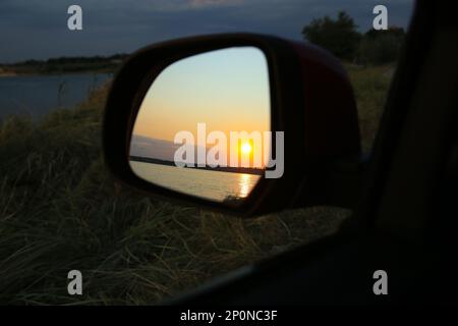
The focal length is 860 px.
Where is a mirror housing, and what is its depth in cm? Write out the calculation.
Pixel: (292, 113)
Opposite edges: (107, 99), (357, 136)
Size in pixels = √((357 − 107)² + (136 − 99)²) = 253 px
Physical size ≈ 23.0 cm
Distance from the camera = focal length × physical size / size in pixels = 860 × 23.0 / 253 = 78.2 cm
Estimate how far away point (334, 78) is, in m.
0.78
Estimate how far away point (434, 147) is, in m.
0.70
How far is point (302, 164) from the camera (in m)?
0.76
